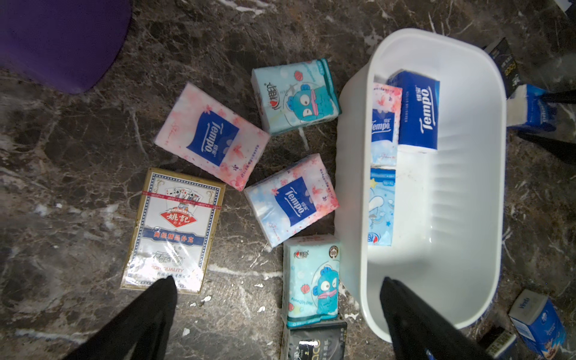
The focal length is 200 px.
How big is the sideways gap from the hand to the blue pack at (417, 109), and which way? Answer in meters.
right by 0.138 m
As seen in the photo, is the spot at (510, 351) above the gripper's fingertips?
no
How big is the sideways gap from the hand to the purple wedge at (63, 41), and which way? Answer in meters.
left by 0.133 m
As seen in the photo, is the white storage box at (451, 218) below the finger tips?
no
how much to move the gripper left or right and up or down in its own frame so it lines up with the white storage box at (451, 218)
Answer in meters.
right by 0.199 m, down by 0.062 m
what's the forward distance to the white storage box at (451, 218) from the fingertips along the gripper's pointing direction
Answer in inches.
~5.0 in
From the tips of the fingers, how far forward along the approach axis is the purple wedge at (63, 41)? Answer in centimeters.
~8.1 cm
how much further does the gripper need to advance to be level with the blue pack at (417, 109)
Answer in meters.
~0.150 m
